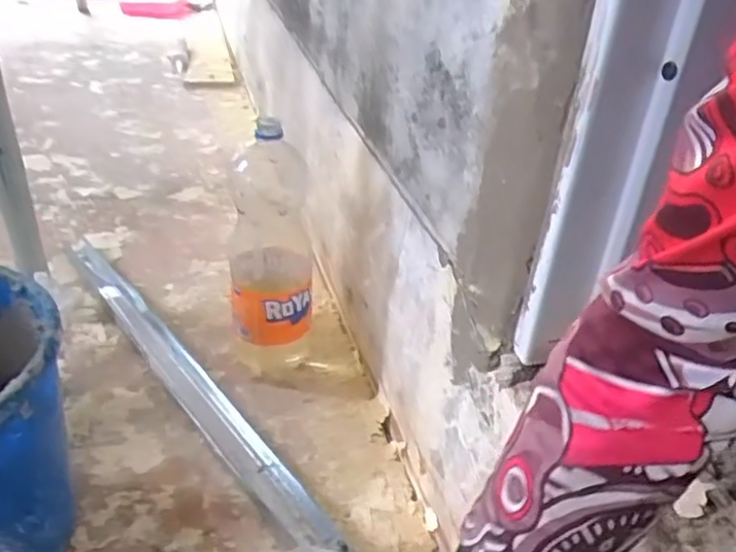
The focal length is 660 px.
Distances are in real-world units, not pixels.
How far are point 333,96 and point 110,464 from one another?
0.576 m

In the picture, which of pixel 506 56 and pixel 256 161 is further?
pixel 256 161

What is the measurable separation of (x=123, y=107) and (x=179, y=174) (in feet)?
1.340

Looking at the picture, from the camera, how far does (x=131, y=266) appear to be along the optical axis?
1087mm

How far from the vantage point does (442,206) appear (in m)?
0.601

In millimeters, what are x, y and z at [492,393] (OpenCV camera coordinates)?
(103, 98, 548)

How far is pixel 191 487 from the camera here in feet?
2.421

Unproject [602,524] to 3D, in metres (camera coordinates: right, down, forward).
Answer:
(0.117, 0.124, 0.328)

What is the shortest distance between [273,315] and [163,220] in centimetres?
51.8

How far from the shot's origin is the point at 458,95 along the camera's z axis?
0.557 meters

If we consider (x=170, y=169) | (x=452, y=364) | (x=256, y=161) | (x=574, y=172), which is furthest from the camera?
(x=170, y=169)

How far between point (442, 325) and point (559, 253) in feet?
0.603

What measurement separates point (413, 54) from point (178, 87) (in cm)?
135.4

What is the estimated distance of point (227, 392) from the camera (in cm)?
85.8

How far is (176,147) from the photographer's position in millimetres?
1472

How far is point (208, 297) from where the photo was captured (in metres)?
1.022

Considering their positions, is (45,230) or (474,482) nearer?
(474,482)

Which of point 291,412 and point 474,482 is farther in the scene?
point 291,412

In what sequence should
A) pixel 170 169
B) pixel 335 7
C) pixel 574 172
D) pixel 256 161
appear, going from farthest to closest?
pixel 170 169
pixel 335 7
pixel 256 161
pixel 574 172

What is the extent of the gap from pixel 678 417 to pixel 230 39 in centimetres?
207.4

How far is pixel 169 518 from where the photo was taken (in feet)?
2.307

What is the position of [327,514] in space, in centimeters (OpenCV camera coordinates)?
(-4.4, 26.0, 71.9)

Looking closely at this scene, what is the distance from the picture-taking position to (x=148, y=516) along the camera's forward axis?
27.69 inches
